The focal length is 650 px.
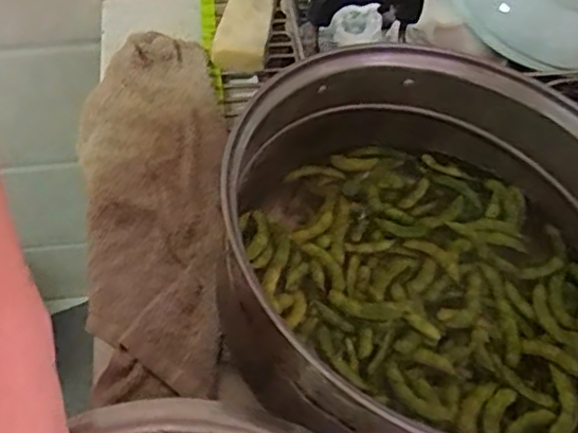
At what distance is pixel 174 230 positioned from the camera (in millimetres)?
548

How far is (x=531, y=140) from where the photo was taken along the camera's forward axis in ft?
1.703

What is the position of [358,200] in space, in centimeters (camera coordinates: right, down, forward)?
(5.5, -1.4, 54.6)

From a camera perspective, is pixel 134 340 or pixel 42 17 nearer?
pixel 134 340

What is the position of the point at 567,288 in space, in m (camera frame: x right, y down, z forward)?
(0.199, 0.050, 0.510)

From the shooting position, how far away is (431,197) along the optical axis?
21.64 inches

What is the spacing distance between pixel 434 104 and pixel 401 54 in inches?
2.28

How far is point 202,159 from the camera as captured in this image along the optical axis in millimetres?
592

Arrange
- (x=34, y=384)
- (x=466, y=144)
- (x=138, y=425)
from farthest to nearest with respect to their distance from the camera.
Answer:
(x=466, y=144), (x=138, y=425), (x=34, y=384)

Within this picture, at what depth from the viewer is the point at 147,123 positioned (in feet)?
1.991

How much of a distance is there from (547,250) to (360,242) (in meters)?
0.139

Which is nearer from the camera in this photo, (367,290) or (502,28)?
(367,290)

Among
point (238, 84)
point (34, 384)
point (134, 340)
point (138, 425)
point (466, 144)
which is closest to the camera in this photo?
point (34, 384)

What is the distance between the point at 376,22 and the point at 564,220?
0.730 ft

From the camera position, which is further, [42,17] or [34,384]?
[42,17]

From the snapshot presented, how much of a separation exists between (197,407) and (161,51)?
392mm

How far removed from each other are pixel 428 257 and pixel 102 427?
27.1 centimetres

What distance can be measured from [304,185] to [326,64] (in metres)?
0.122

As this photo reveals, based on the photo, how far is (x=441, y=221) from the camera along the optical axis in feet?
1.751

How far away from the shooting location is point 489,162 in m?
0.549

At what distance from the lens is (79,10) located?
71.7 centimetres

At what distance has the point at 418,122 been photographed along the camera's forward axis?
0.546 meters

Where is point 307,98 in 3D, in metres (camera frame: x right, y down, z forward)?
(0.013, -0.088, 0.480)
